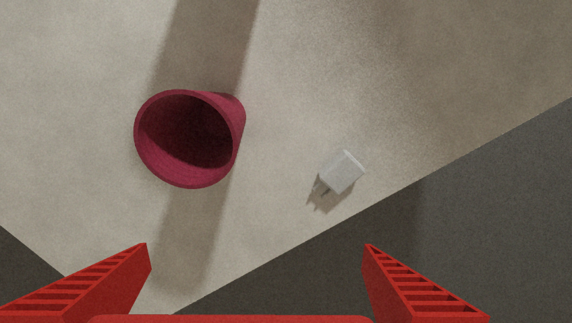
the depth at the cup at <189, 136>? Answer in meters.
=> 0.224 m
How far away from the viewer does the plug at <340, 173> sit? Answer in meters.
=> 0.256 m
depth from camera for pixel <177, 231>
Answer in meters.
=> 0.305 m
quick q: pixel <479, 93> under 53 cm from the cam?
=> yep
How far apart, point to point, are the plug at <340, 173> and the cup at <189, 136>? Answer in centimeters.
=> 15.0 cm
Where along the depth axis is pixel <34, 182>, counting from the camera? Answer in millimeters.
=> 284 mm
